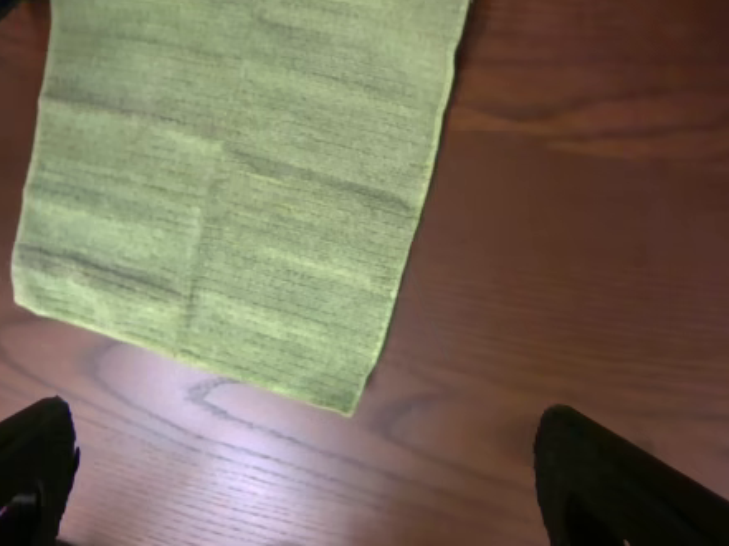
The green cloth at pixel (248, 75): lateral and vertical shift needed to align the TCP? Answer in a sentence.
Go 4.0 cm left and 2.2 cm up.
Looking at this photo, what's the depth of the green cloth? Tell me briefly.
38.7 cm or so.
